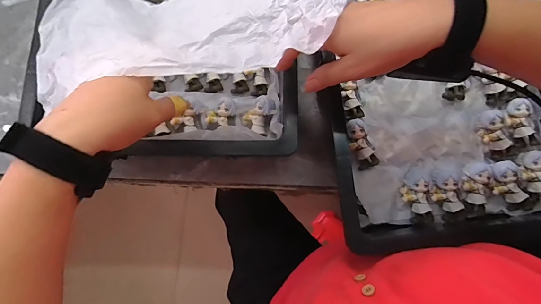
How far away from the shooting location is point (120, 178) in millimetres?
430

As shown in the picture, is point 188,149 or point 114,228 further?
point 114,228

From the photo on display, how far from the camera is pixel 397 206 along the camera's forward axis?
0.388m

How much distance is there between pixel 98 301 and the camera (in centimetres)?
127.4

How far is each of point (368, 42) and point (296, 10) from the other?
0.250 feet

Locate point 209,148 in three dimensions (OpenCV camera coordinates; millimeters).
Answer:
(-67, -3, 339)

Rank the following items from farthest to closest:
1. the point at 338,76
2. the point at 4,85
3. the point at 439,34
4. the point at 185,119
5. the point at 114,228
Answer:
the point at 114,228 → the point at 4,85 → the point at 185,119 → the point at 338,76 → the point at 439,34

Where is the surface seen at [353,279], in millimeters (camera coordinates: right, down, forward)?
(82, 126, 304)

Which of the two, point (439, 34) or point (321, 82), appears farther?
point (321, 82)

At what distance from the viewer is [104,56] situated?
24.7 cm

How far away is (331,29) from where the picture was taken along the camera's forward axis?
0.821 feet

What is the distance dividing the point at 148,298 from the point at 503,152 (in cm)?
146.0

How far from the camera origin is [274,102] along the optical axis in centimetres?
39.1

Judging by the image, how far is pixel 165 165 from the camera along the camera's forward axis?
1.389 feet

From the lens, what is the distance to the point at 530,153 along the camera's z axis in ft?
1.209

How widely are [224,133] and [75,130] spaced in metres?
0.186

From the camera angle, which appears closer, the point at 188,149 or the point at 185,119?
the point at 188,149

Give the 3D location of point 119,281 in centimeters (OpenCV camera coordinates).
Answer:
(-65.3, 56.1, 133.7)

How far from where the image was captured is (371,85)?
1.381ft

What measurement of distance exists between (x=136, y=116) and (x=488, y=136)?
39.1 cm

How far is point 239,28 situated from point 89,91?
13.6 centimetres

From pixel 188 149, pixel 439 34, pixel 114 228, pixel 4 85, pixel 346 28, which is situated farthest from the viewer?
pixel 114 228

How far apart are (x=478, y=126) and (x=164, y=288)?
1.450m
